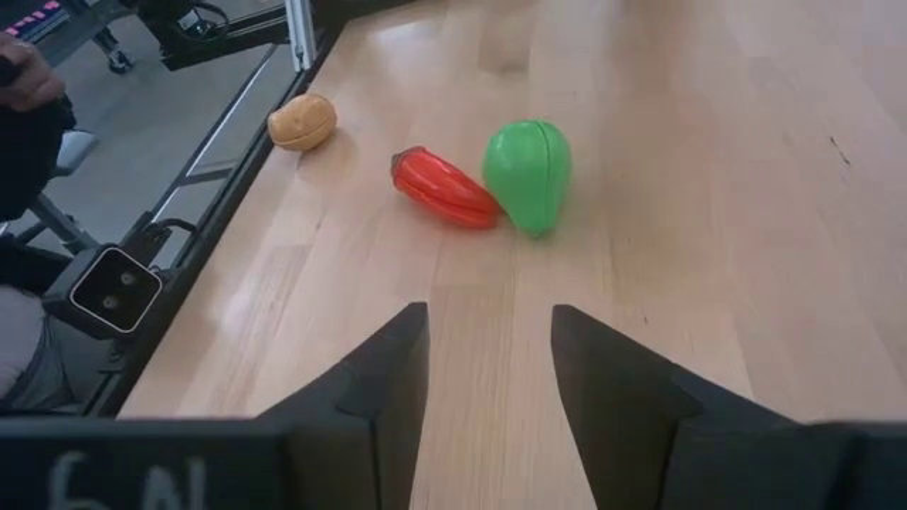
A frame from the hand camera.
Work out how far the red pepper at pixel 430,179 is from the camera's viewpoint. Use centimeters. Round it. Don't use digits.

twenty-eight centimetres

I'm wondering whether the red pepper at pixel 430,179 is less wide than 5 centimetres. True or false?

true

